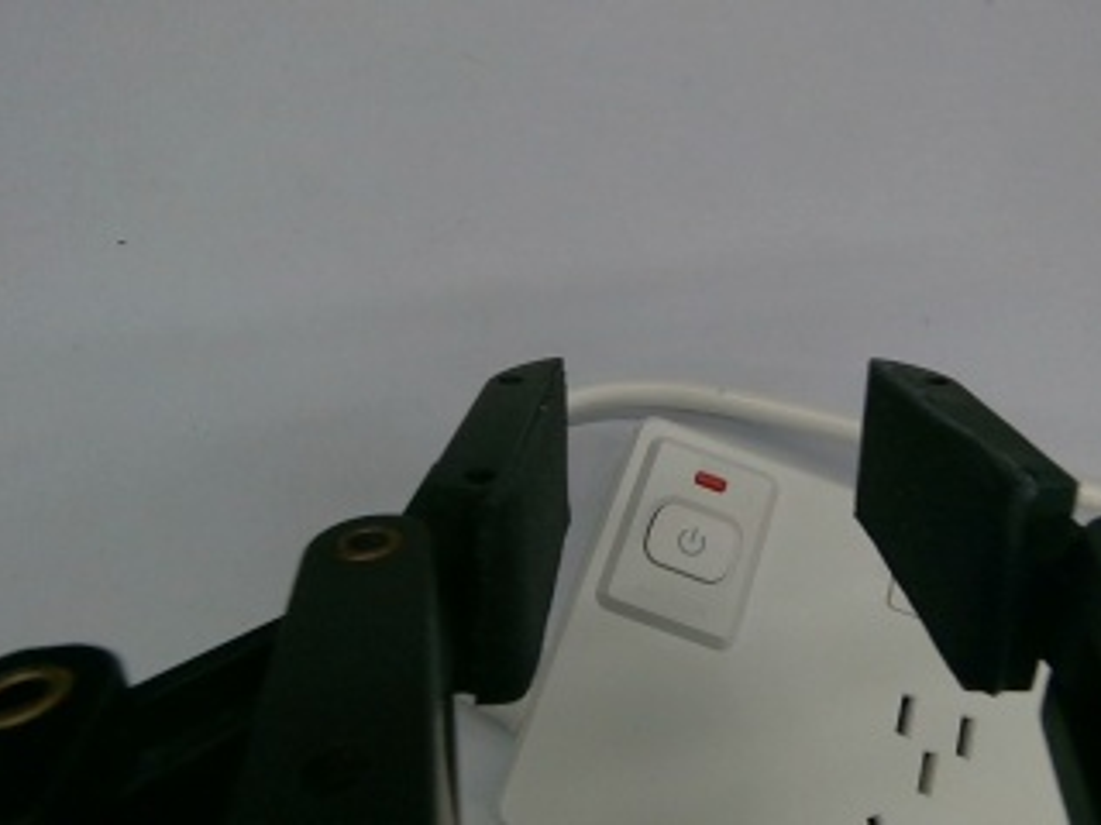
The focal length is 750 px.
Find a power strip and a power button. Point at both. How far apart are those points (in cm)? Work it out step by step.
Power strip: at (748, 699), depth ≈ 14.7 cm
Power button: at (693, 541), depth ≈ 15.5 cm
Difference across the image ≈ 3.2 cm
Depth difference = 15.5 - 14.7 = 0.8 cm
Straight-line distance = sqrt(difference across the image^2 + depth difference^2) = sqrt(3.2^2 + 0.8^2) = 3.3 cm
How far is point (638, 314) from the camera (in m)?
0.203
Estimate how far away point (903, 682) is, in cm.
15.2
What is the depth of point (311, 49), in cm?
22.1
